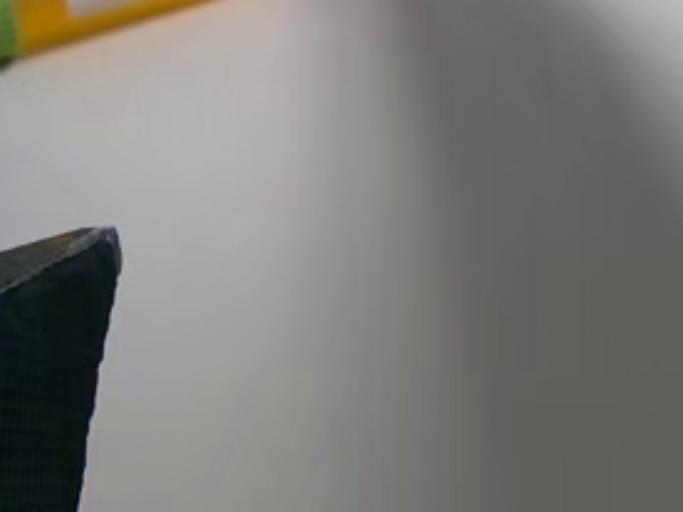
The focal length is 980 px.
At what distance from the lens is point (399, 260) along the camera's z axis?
260mm

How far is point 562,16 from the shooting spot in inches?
13.89

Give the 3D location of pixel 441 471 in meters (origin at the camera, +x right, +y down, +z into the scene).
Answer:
(0.022, 0.046, 0.216)

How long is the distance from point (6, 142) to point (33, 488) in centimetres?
23.0

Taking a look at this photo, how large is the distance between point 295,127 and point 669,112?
0.122 meters

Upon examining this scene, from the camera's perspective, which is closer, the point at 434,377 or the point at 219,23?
the point at 434,377

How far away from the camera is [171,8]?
34.2cm

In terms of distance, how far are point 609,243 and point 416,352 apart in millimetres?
68

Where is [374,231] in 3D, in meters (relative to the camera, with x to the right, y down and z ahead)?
(0.009, -0.007, 0.268)

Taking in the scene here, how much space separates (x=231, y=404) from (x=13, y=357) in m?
0.153

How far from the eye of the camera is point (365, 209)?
274mm

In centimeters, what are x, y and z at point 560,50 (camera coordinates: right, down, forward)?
(7.6, -7.2, 33.5)

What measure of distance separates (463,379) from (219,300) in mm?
64

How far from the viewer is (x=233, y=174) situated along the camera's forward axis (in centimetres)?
28.2

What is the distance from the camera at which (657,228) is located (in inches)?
10.77

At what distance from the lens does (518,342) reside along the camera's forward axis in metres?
0.243

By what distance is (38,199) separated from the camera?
273mm

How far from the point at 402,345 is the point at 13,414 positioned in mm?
170

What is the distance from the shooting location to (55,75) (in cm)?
31.3

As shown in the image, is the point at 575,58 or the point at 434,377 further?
the point at 575,58
